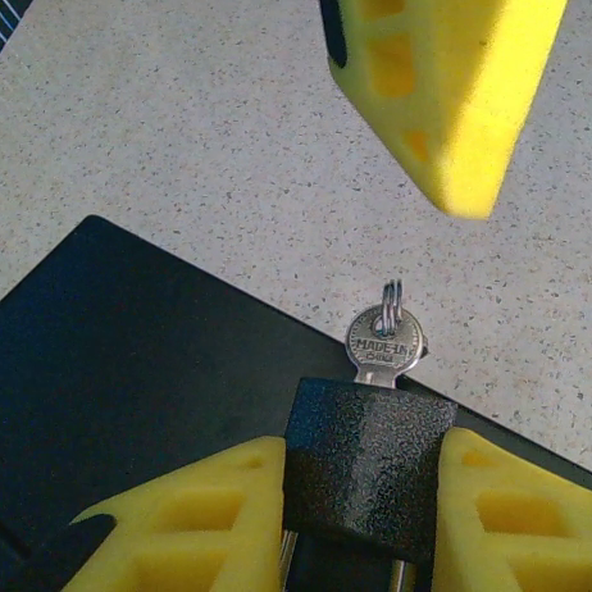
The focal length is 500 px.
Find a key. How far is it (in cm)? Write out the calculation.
Location: (386, 340)
Edge pixels: (359, 313), (414, 364)
Size in the image = √((414 - 359)² + (364 - 313)²) = 75 px
Actual size ≈ 1.6 cm
Distance from the camera = focal length × actual size / size in the image = 500 × 1.6 / 75 = 10.7 cm
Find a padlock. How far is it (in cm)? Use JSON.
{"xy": [370, 478], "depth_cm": 8.5}
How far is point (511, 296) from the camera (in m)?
0.31
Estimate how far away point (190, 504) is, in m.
0.07
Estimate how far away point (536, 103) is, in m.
0.38
